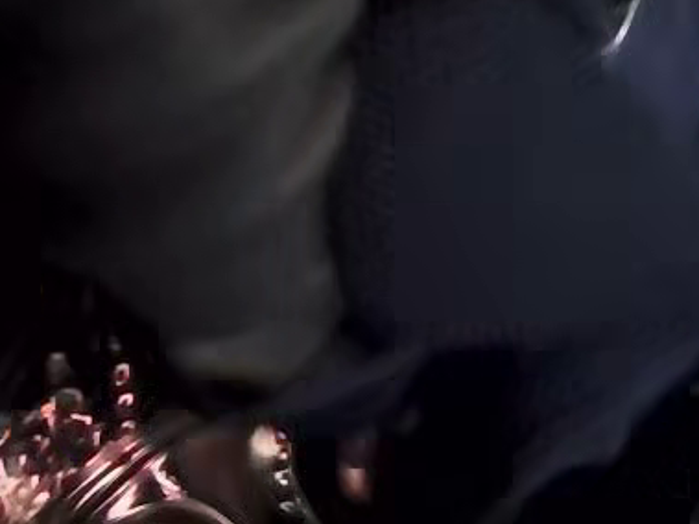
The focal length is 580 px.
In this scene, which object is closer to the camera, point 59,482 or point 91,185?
point 91,185

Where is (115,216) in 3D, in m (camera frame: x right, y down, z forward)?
(-0.031, -0.006, 0.079)

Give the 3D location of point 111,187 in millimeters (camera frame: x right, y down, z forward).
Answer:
(-30, -9, 75)

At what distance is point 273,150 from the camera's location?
0.252 feet

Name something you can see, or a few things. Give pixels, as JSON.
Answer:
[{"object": "navy garment", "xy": [541, 220]}]

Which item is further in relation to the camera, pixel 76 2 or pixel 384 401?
pixel 384 401

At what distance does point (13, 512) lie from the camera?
10.8 cm

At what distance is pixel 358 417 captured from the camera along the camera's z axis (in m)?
0.097

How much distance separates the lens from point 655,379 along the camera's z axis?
97mm

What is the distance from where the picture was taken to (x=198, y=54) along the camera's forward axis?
6.6 cm

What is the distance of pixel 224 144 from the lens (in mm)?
74

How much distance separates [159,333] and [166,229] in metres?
0.020

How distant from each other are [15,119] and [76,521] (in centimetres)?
8.6

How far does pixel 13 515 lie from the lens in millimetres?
108

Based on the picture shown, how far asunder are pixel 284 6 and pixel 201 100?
0.047ft

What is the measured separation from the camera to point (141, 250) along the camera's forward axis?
0.082 metres
